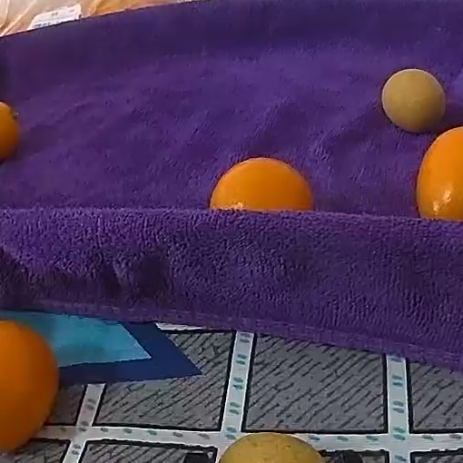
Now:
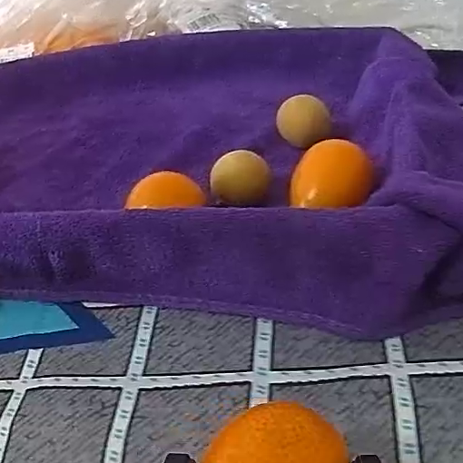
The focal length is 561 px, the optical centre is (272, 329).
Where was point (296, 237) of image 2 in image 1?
[447, 259]
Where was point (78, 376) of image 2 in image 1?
[155, 427]
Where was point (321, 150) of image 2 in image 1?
[453, 141]
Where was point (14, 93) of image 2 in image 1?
[59, 61]
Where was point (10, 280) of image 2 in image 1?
[61, 291]
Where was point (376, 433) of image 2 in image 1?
out of view
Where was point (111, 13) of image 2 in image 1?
out of view
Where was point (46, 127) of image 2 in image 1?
[97, 99]
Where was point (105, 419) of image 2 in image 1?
out of view
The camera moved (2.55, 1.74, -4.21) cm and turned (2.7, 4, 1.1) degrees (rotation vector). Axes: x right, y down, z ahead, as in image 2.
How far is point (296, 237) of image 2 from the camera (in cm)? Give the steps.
In image 1: (447, 259)
Lens distortion: too large to triangulate
Depth ≈ 17.1 cm
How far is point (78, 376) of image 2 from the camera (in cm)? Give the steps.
In image 1: (155, 427)
Lens distortion: too large to triangulate
Depth ≈ 18.3 cm
